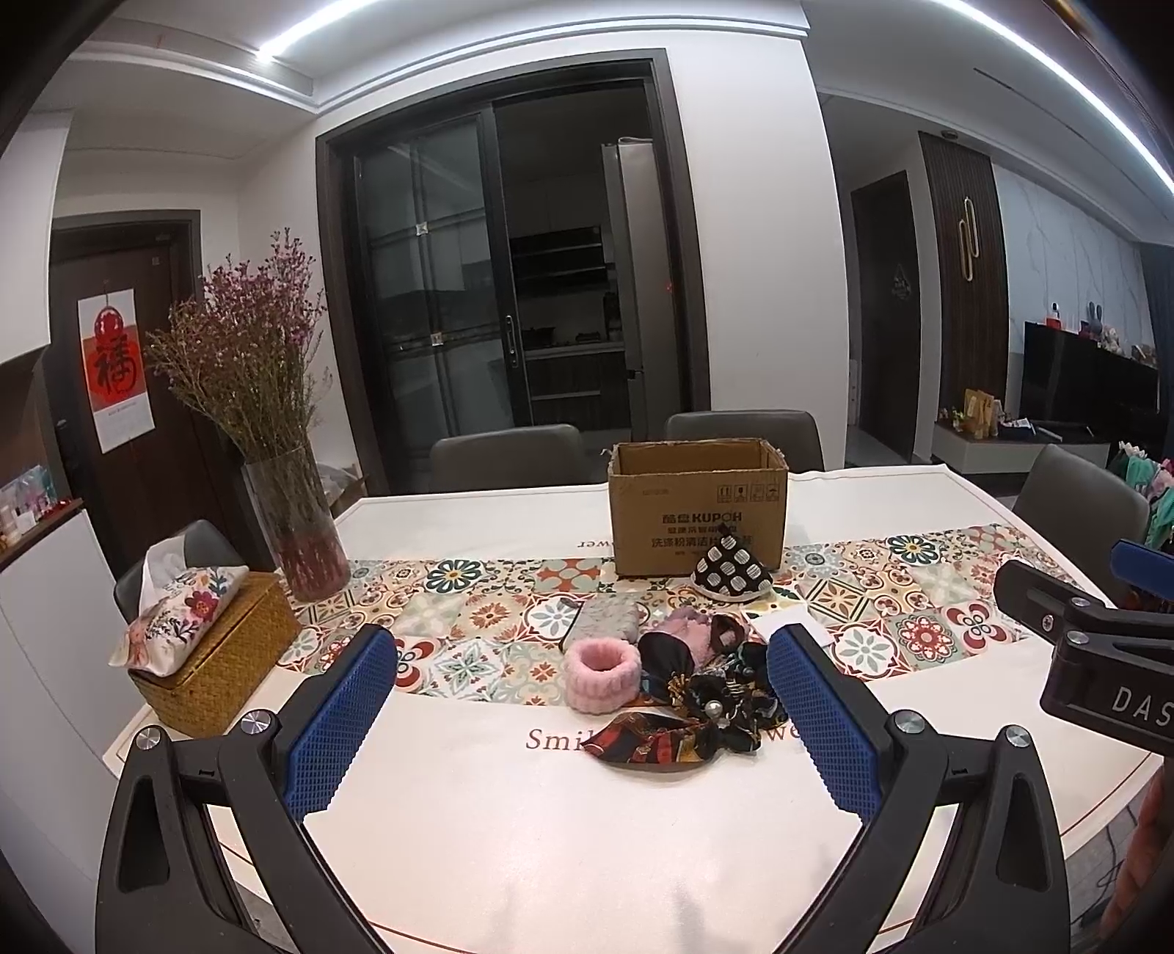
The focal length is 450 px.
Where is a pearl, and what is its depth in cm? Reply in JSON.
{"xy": [715, 709], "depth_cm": 36.6}
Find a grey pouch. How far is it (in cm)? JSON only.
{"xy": [603, 621], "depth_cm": 51.8}
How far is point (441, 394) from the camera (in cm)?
187.2
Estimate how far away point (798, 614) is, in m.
0.491
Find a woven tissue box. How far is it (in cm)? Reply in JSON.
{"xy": [221, 656], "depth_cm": 39.2}
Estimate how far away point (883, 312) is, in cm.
273.8
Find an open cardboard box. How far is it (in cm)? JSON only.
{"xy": [697, 506], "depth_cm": 55.3}
